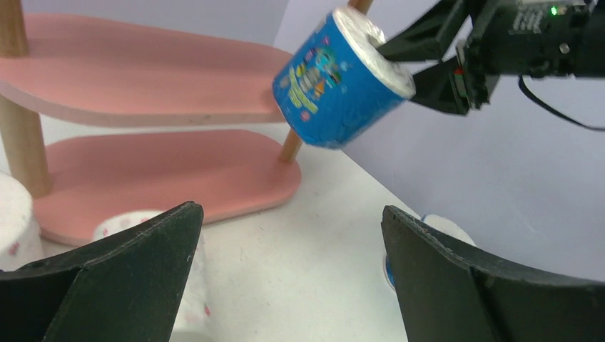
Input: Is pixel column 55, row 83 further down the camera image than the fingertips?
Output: No.
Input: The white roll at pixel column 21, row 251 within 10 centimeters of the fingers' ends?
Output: No.
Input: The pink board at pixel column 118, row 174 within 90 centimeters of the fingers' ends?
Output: Yes.
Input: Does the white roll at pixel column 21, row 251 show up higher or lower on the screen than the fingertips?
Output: Lower.
